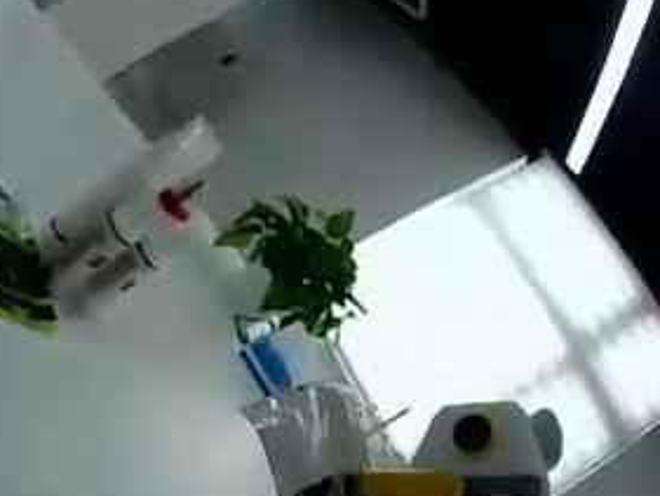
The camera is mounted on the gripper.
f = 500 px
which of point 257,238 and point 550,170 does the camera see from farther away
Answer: point 550,170
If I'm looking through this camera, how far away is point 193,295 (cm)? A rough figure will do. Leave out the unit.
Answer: 88
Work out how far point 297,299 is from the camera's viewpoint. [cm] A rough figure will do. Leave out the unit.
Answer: 115
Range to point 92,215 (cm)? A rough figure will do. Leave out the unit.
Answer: 37
